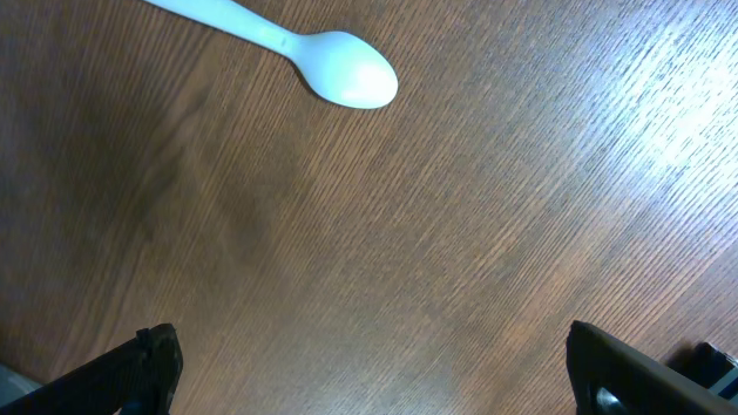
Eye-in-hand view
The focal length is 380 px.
Please tell me the depth of the spot at (86,348) as seen from the camera. Measure in cm. Tell me briefly. The camera is 27.4 centimetres from the spot at (86,348).
From where this photo was taken, how far away is the spot at (691,93)? Measure in cm. Tell me briefly. Roughly 18.5 centimetres from the viewpoint.
Estimate how far from the lens the spot at (472,172) is. Measure in cm. Tell me briefly. Estimated at 20.7 centimetres.
Estimate how far from the lens the spot at (458,22) is. Measure in cm. Tell me briefly. It's 18.7 centimetres away.
How far is the spot at (434,19) located from the spot at (472,172)? Measure in cm. Tell me briefly. Roughly 8.0 centimetres in a straight line.
Please compute the straight-line distance between the spot at (691,93) and the spot at (86,348). Measure in cm. Tell me briefly. Best guess: 40.7 centimetres.
For the spot at (552,15) and the spot at (408,347), whose distance to the camera is larger? Tell me briefly. The farther one is the spot at (408,347).
